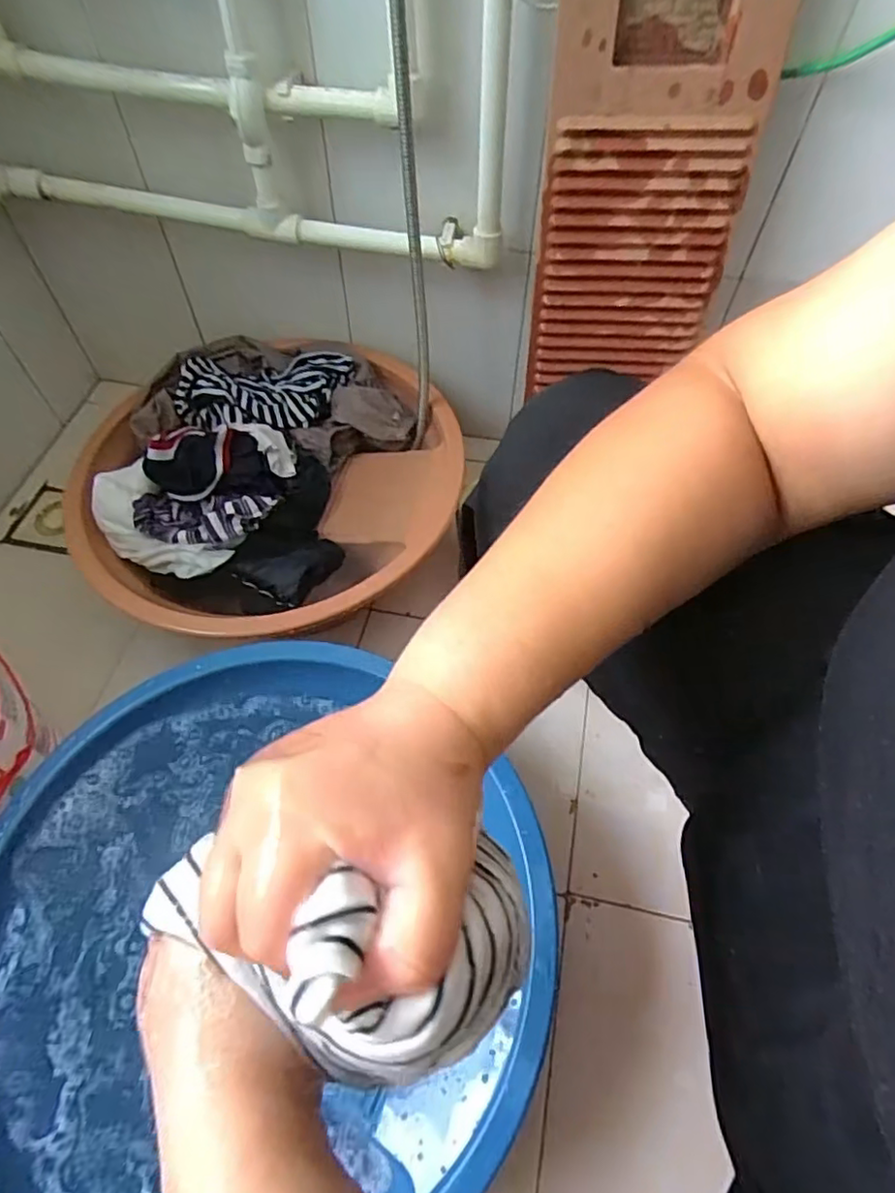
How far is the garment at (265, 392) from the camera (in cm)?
83.7
